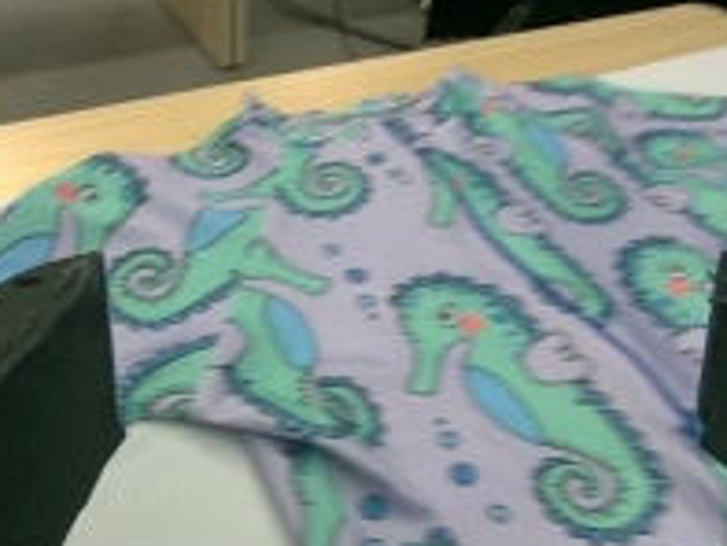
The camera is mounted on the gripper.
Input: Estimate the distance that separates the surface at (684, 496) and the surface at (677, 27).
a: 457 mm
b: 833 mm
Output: a
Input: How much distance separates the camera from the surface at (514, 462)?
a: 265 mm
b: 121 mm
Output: a
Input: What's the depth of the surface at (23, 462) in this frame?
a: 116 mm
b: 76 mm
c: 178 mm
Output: b
